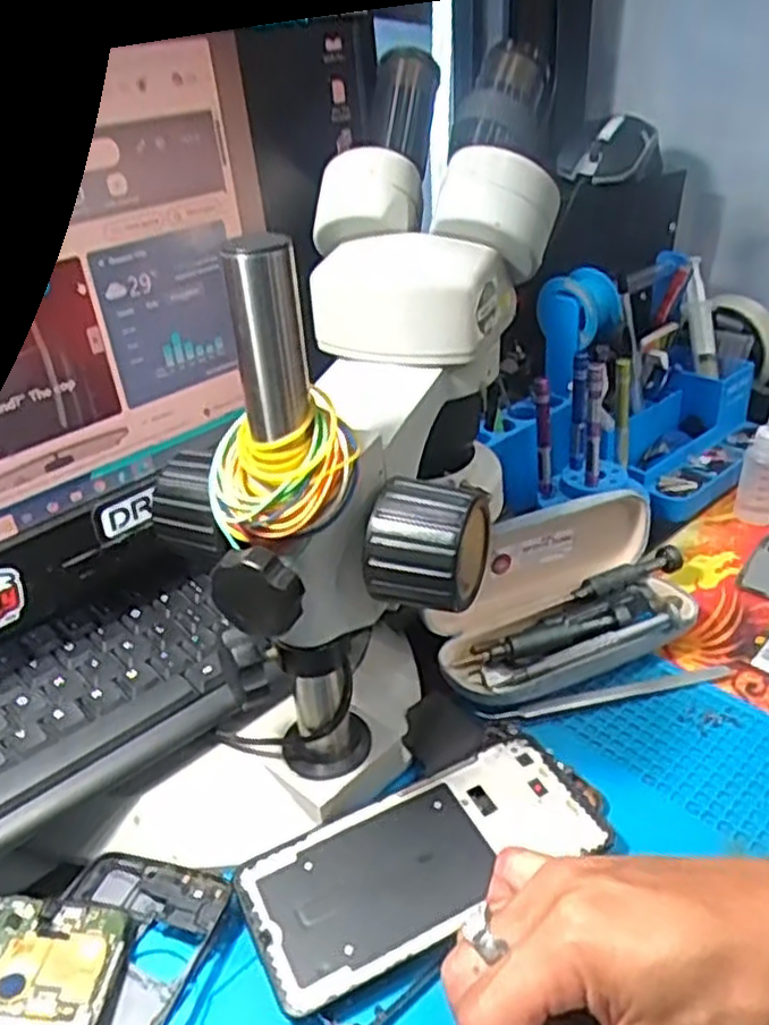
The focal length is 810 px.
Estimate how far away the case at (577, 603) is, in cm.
48.2
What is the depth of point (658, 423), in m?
0.529
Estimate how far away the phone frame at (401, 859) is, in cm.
36.4
